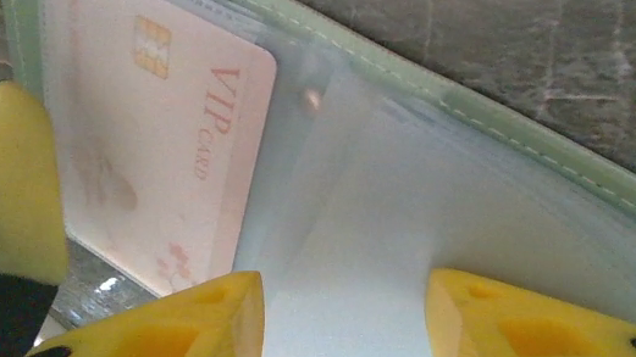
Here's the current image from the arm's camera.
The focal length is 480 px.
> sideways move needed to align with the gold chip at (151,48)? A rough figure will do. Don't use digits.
left four centimetres
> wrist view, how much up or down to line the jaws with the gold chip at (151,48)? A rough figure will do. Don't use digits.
up four centimetres
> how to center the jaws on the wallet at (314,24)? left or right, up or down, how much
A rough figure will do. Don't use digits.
left one centimetre / up five centimetres
